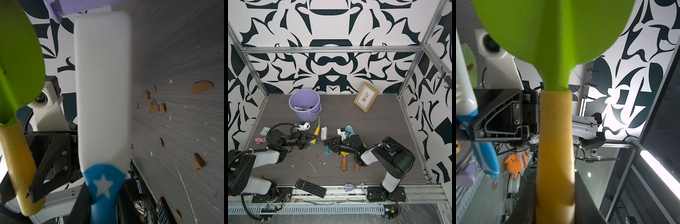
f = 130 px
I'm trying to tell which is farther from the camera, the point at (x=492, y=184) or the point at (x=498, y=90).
The farther one is the point at (x=492, y=184).
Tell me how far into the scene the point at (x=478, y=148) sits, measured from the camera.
10.6 cm or so.
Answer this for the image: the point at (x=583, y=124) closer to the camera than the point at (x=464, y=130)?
no
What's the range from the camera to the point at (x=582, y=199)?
Around 6.9 cm.
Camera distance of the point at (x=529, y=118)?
Maybe 18.0 cm.
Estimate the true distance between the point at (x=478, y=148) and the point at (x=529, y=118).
I'd say 8.0 cm.
